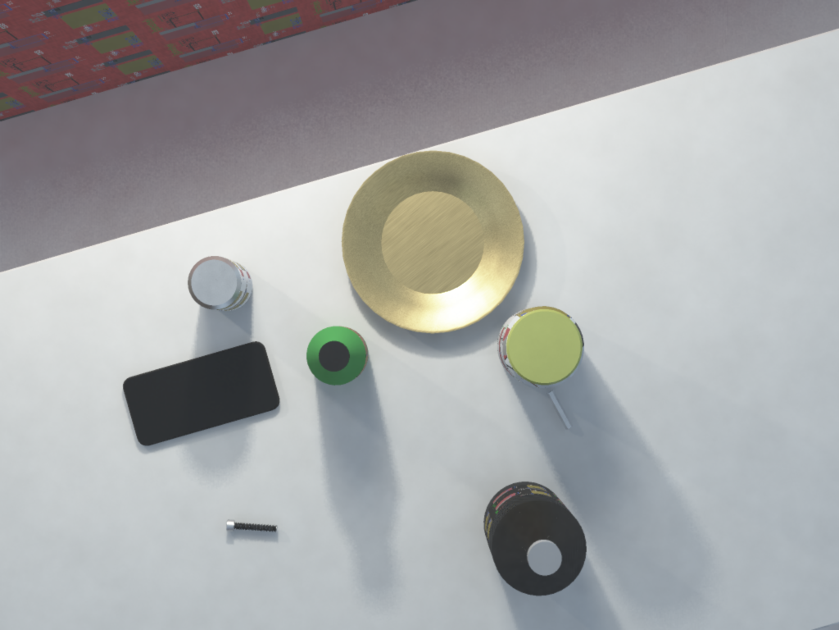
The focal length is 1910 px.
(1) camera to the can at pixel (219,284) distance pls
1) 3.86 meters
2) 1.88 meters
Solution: 2) 1.88 meters
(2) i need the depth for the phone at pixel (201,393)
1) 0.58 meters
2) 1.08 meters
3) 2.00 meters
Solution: 3) 2.00 meters
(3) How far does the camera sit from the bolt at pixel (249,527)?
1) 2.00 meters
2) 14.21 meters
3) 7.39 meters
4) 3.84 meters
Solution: 1) 2.00 meters
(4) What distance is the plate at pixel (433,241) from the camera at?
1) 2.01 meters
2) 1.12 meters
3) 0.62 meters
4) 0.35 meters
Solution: 1) 2.01 meters
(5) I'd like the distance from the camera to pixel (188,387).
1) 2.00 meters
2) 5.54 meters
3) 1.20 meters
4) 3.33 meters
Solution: 1) 2.00 meters
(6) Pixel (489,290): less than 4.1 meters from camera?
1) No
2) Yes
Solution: 2) Yes
